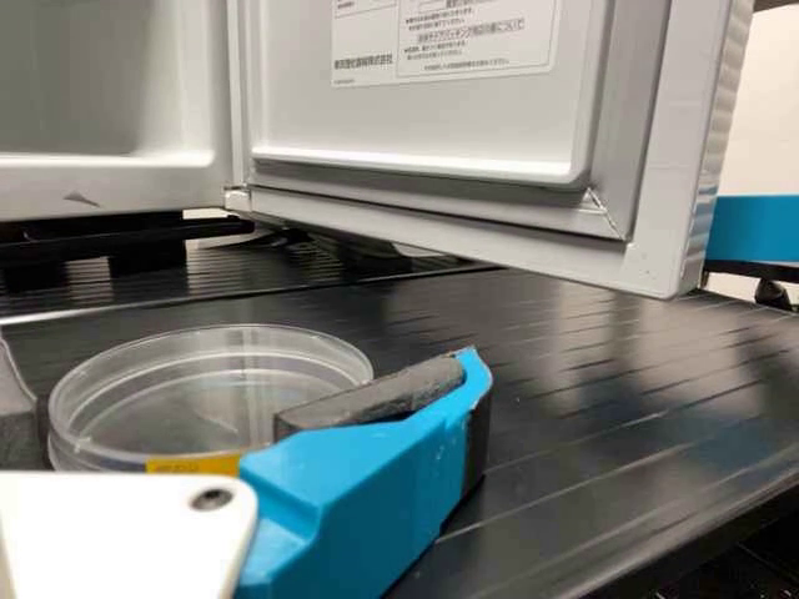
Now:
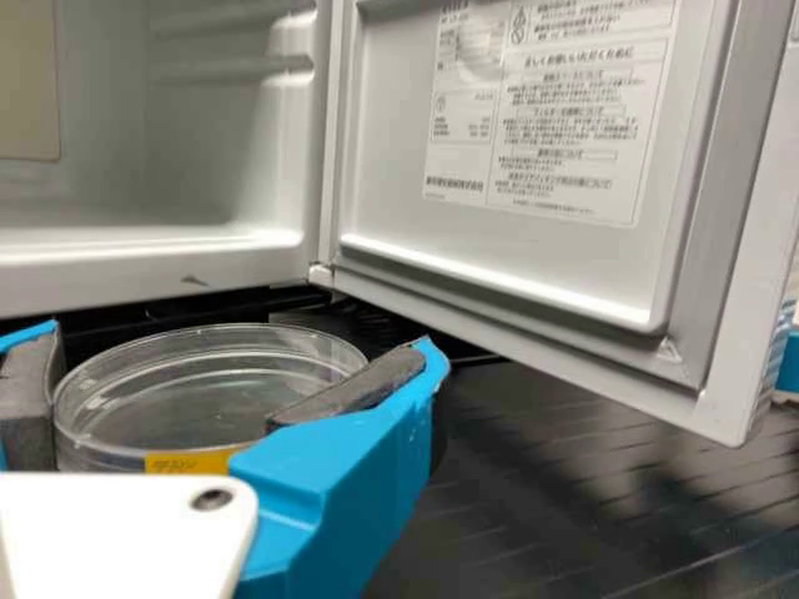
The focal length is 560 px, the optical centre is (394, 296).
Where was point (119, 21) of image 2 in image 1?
out of view
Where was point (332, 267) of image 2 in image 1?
[249, 188]
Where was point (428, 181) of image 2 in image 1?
[336, 65]
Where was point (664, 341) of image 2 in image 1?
[588, 192]
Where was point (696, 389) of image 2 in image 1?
[623, 241]
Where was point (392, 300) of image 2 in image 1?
[310, 210]
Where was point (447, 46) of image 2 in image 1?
out of view
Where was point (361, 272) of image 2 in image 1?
[277, 186]
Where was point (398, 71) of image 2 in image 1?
out of view
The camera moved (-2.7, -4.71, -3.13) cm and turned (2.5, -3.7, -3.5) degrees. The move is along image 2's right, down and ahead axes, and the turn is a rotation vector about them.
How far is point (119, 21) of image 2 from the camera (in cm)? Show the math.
Same point in image 1: out of view, so can't triangulate
Estimated depth ≈ 58.0 cm
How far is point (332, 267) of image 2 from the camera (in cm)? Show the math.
Same point in image 1: (249, 188)
Lens distortion: small
Without the rotation = (249, 188) rotated by (-2.5, 3.7, 3.5) degrees = (294, 207)
Parallax in y = 207 − 267 = -60 px
Pixels from centre = 207 − 296 = -89 px
Depth = (focal length × move down − pixels from centre × move ahead) / parallax = (560 × (-4.71) − (-89) × (-3.13)) / (-60) = (-2637.6 − 278.57) / (-60) = -2916.17 / (-60) = 48.6 cm
